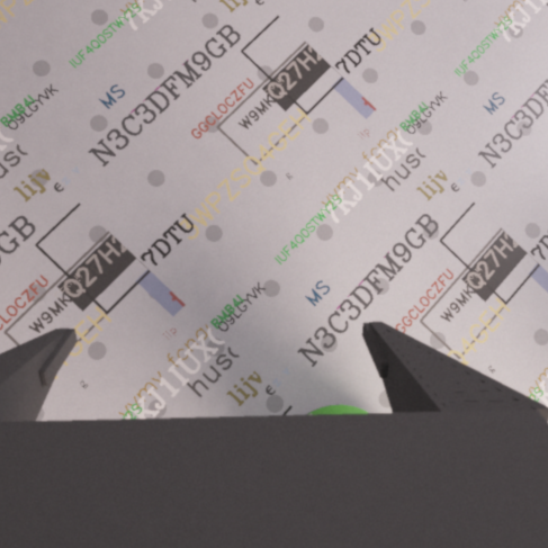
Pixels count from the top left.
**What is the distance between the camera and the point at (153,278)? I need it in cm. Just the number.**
24.3

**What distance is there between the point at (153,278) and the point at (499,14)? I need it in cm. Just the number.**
25.6

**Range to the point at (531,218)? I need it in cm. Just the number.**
27.3

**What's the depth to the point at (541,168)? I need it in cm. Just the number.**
27.7

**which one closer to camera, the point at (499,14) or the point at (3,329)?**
point at (3,329)

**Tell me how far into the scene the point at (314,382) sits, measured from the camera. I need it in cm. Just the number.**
24.7

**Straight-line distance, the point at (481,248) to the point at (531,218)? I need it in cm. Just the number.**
3.6

